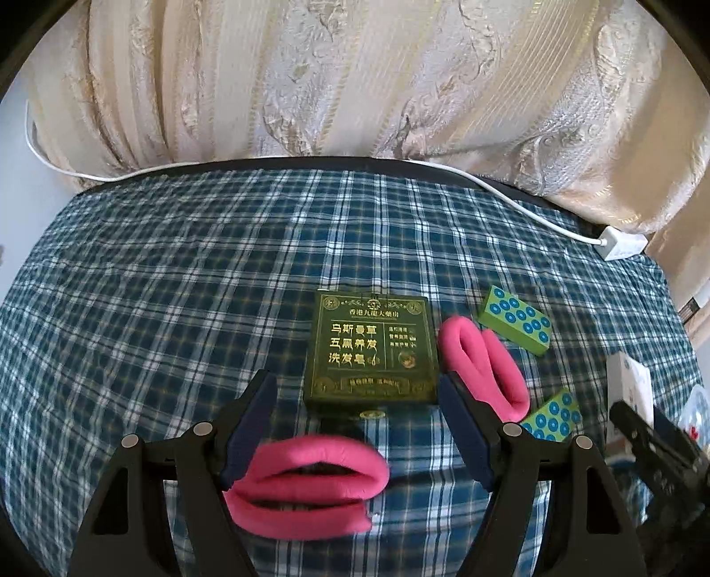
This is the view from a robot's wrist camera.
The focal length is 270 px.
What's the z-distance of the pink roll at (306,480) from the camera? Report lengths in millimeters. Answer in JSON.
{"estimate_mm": 107}

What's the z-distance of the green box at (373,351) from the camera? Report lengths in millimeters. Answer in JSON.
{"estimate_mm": 132}

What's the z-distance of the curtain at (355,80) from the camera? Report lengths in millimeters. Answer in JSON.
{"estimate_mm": 236}

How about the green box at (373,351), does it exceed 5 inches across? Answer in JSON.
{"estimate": false}

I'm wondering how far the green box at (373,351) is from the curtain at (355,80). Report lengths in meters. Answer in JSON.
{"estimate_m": 0.294}

